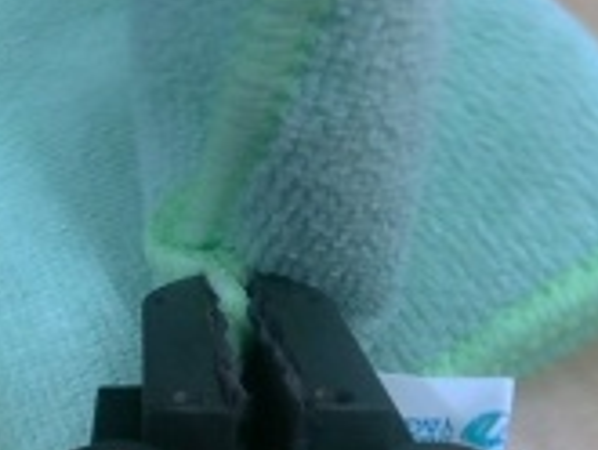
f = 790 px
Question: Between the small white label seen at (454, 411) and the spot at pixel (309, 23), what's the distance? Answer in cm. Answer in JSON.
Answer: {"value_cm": 4.7}

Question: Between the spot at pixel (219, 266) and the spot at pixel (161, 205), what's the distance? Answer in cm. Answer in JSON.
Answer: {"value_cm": 1.2}

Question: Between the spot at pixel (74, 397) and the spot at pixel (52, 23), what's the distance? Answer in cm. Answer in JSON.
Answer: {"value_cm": 8.4}

